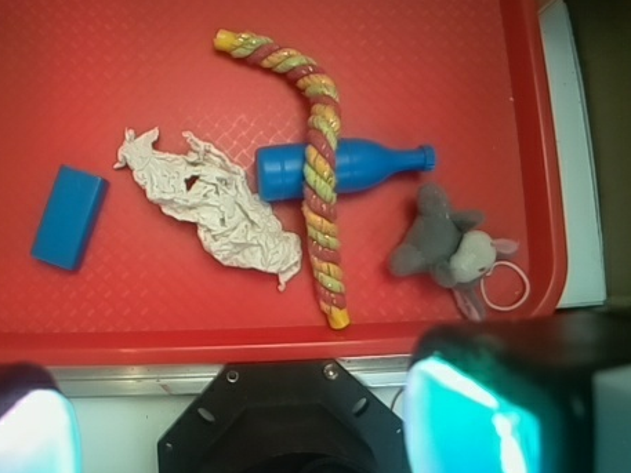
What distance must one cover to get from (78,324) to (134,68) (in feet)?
0.558

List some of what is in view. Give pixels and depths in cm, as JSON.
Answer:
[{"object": "blue bottle", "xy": [359, 166], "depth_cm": 27.3}]

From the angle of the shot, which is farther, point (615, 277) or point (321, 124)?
point (615, 277)

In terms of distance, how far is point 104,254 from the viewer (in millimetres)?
272

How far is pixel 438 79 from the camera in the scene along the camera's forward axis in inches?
12.56

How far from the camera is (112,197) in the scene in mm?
275

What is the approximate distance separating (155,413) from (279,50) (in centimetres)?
24.2

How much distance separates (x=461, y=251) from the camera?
0.275 metres

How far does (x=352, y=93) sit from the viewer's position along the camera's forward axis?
30.8cm

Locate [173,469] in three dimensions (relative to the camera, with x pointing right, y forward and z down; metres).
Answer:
(-0.079, 0.246, 0.133)

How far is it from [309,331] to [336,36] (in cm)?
19.6

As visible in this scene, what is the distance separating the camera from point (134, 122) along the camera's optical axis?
0.280 metres

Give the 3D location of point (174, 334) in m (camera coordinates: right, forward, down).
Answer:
(-0.086, 0.274, 0.061)

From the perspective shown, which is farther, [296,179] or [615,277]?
[615,277]

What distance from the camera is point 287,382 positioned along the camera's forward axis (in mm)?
267

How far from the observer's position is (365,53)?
0.311 m

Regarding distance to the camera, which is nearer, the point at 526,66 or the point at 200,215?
the point at 200,215

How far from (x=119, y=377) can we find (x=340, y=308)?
0.144 m
